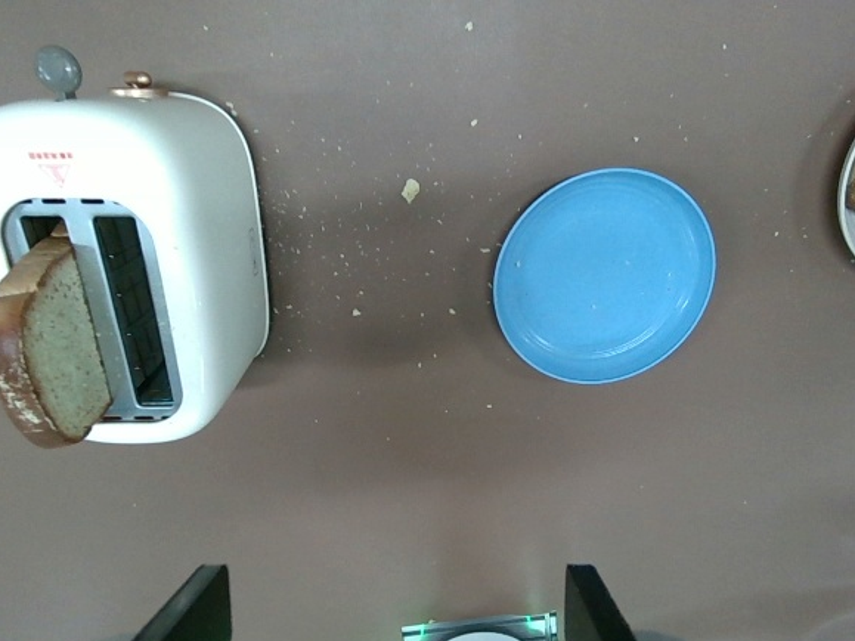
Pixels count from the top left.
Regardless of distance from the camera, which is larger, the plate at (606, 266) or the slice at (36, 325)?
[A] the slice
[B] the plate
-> B
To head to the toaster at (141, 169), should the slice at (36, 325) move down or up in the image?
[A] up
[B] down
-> A
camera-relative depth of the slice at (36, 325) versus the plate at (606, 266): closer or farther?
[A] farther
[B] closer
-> B
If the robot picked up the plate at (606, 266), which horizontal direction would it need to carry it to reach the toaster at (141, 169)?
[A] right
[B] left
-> B
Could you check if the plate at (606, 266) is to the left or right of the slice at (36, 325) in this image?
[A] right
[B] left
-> A
